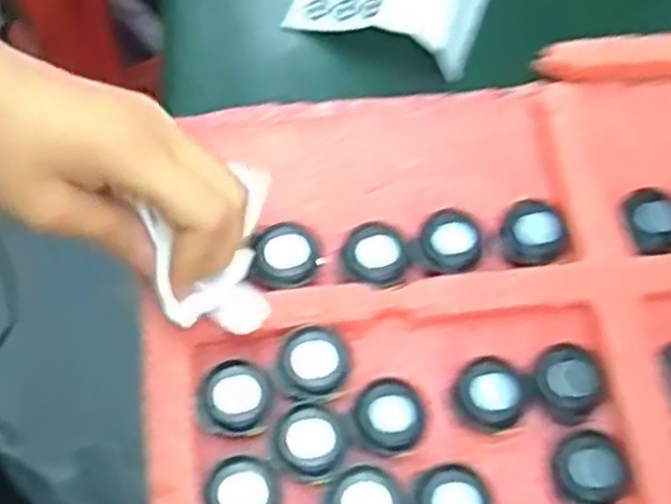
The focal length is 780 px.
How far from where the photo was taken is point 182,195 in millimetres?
255

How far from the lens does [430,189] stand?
13.56 inches

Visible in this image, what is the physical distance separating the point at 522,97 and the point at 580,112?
2.6 centimetres

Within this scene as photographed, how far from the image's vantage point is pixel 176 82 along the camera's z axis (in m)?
0.382

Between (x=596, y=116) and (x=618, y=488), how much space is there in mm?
165

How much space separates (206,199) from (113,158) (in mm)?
33

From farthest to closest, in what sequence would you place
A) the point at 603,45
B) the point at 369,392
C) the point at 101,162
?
1. the point at 603,45
2. the point at 369,392
3. the point at 101,162

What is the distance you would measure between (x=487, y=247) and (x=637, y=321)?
0.214 feet

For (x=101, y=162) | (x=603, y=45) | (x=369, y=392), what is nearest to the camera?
(x=101, y=162)

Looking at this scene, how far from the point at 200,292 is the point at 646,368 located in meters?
0.177

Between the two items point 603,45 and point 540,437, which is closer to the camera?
point 540,437

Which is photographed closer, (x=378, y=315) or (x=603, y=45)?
(x=378, y=315)

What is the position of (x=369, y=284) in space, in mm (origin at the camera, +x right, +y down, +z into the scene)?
(13, 13, 318)

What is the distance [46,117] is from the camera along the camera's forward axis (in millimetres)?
243

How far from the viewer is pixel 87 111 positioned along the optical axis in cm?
24.9

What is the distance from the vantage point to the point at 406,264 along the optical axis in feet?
1.055

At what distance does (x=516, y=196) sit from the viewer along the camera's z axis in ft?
1.122

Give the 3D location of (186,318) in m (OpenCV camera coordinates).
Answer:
(-0.055, 0.025, 0.284)

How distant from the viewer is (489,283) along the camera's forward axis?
0.320m

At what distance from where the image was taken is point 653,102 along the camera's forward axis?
0.370m

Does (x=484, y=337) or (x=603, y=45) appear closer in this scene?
(x=484, y=337)

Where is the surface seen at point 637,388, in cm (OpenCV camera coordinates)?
(11.7, 5.3, 31.1)
